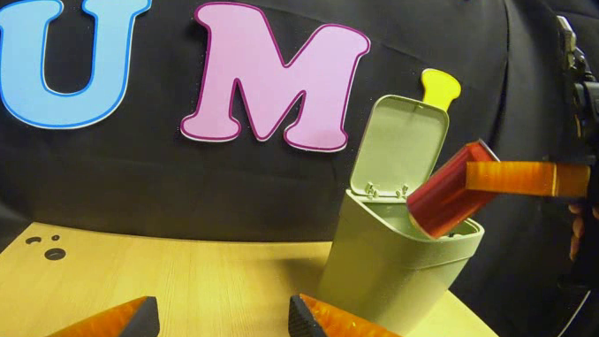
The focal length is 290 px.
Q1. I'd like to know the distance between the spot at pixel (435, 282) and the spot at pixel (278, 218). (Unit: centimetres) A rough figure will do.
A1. Around 41 cm.

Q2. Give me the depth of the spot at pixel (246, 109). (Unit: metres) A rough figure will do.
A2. Around 0.51 m.

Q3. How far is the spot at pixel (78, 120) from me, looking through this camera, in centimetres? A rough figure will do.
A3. Around 39 cm.

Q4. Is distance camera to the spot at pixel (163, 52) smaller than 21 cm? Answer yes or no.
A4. No.

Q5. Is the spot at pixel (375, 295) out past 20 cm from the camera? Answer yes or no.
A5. Yes.

